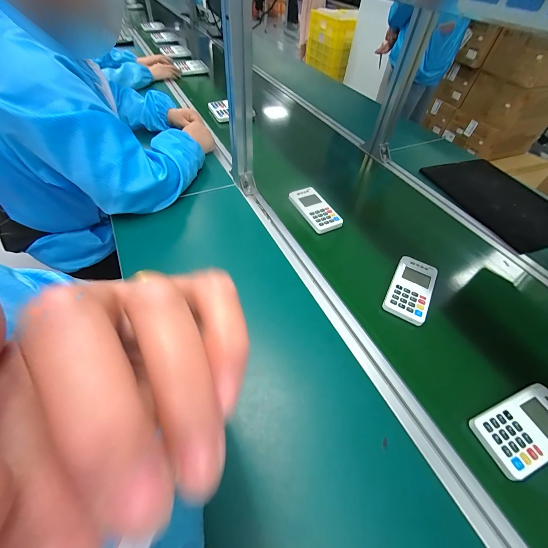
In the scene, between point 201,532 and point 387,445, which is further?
point 387,445

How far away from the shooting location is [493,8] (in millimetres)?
275

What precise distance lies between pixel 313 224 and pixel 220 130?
2.048ft

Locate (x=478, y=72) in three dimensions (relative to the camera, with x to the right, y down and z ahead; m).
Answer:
(1.279, -1.259, 1.643)

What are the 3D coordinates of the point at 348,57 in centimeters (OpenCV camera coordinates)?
(62.7, -181.1, 220.1)

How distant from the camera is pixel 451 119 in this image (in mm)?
1800

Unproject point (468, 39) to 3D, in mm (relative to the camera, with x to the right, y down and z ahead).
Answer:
(1129, -1357, 1525)

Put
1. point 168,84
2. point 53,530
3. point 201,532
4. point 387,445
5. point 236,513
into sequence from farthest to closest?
point 168,84
point 387,445
point 236,513
point 201,532
point 53,530

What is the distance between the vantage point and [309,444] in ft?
1.124

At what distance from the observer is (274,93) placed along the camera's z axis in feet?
3.848

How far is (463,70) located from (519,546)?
2.344m

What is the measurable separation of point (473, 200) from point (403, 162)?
24.5 cm

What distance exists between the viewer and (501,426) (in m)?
0.354

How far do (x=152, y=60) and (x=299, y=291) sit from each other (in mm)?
1559

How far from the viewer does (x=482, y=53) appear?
1573 millimetres

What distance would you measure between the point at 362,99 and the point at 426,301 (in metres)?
1.233

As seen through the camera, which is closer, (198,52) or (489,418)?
(489,418)

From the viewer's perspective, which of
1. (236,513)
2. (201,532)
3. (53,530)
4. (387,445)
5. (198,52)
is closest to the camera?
(53,530)

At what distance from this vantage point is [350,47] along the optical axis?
2.118 m

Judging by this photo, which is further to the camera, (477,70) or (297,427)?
(477,70)

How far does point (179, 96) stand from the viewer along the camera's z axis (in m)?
1.070

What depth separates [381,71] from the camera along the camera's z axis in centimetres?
171.7

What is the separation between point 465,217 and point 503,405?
0.492m
